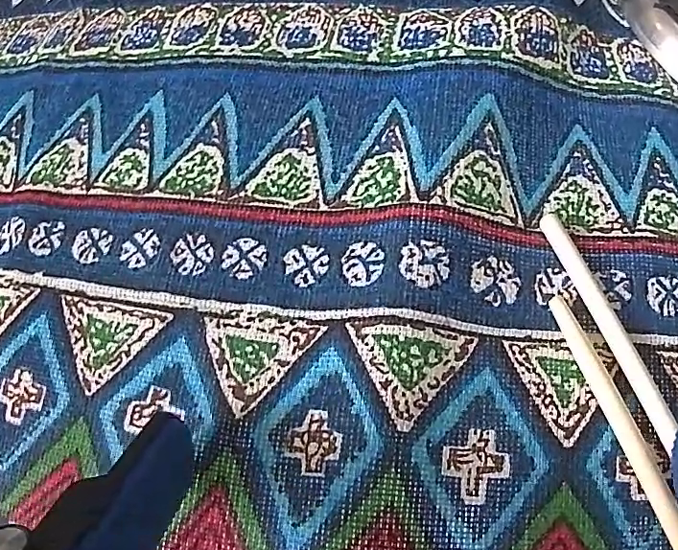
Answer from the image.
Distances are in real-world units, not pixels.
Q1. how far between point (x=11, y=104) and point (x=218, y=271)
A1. It comes to 10 cm.

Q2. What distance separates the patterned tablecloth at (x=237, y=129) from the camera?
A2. Maybe 16 cm.

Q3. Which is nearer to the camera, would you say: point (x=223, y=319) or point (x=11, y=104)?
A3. Point (x=223, y=319) is in front.

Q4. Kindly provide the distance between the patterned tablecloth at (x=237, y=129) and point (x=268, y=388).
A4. roughly 7 cm

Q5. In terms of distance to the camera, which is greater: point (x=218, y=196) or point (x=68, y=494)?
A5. Point (x=218, y=196) is further.

